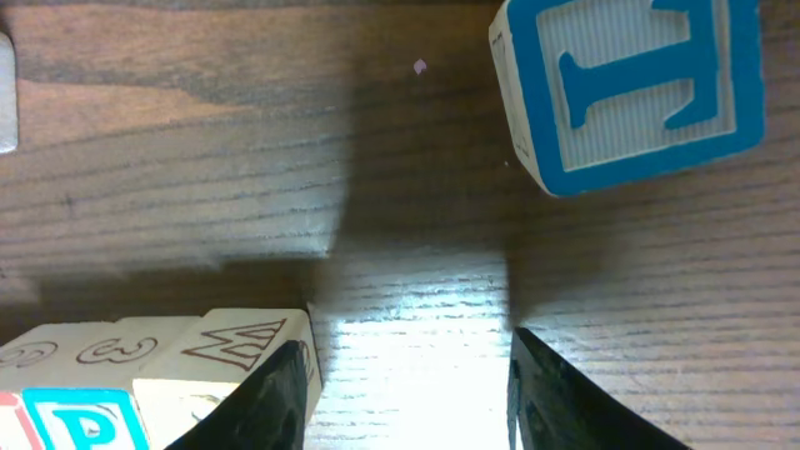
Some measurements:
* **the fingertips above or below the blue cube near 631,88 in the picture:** below
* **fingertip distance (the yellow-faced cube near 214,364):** 1.6 inches
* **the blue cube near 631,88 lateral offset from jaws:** right 1.3 inches
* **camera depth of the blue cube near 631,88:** 2.2 inches
